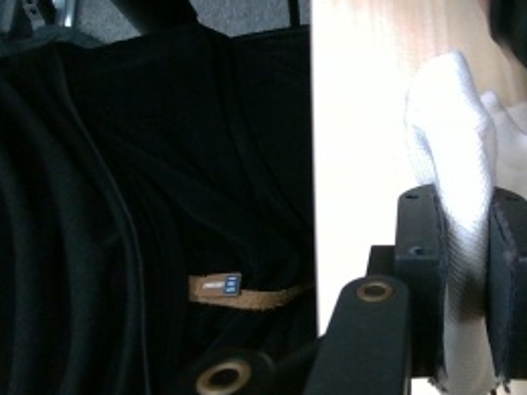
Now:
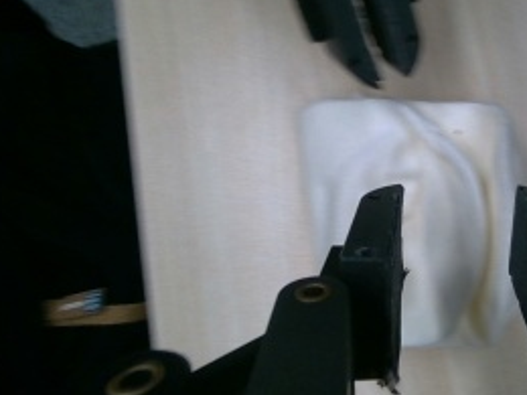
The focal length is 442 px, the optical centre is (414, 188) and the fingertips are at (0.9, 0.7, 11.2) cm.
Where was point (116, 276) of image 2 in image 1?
[254, 263]
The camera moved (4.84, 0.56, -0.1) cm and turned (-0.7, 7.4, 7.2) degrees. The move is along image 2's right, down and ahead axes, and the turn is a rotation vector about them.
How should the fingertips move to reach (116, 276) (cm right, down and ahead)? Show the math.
Same point in image 1: (254, 263)
Lens distortion: small
Corrected for the turn = (254, 263) rotated by (0.7, -7.4, -7.2) degrees = (198, 286)
Shift in x = 198 - 116 = 82 px
Pixels from centre = 198 - 414 = -216 px
Depth = (focal length * move right - pixels from centre * move ahead) / shift = (442 * 4.84 - (-216) * (-0.1)) / 82 = (2139.28 - 21.6) / 82 = 2117.68 / 82 = 25.8 cm
Right of the camera ≈ -17.6 cm
Down from the camera ≈ 5.2 cm
Offset = (right, down, depth) - fingertips = (-17.6, 5.2, 25.8) - (0.9, 0.7, 11.2) = (-18.5, 4.5, 14.6) cm
Would the fingertips close on that exact spot? no
